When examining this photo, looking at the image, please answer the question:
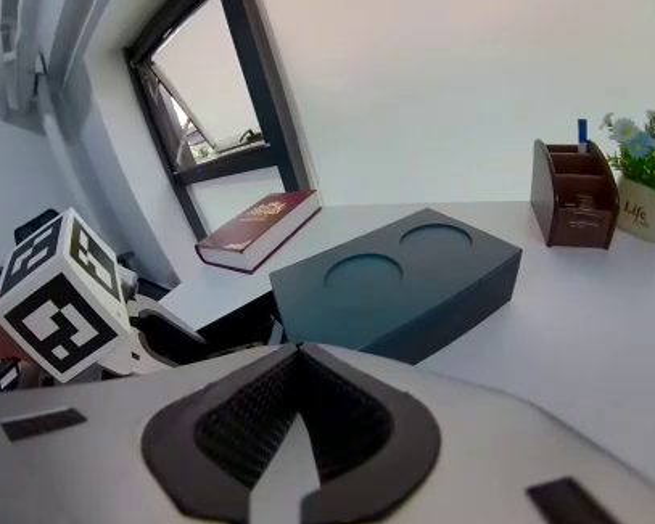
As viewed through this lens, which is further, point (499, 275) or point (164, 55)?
point (164, 55)

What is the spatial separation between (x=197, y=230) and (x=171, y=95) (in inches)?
34.87

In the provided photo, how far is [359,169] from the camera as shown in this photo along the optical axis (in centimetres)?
85.7

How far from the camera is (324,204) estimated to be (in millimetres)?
1022

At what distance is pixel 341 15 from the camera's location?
0.532m

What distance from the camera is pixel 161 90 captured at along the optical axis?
102.2 centimetres

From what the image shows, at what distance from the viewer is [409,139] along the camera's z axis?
71.5cm

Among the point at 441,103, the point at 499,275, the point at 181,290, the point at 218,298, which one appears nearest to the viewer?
the point at 499,275

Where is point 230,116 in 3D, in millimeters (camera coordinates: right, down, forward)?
(-511, -775, 1088)

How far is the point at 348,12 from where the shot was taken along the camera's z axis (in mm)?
519

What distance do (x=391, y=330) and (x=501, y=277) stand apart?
0.128 meters

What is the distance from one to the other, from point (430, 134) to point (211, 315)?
0.775 metres

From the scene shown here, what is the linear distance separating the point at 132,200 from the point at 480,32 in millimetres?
1739

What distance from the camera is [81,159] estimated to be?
46.11 inches

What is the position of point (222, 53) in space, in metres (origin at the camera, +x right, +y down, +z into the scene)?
(-0.458, -0.931, 0.788)

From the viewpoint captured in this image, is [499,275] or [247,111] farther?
[247,111]

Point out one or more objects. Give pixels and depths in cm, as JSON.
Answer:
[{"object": "box", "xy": [401, 274], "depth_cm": 24.0}]

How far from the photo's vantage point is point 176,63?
89.2 centimetres
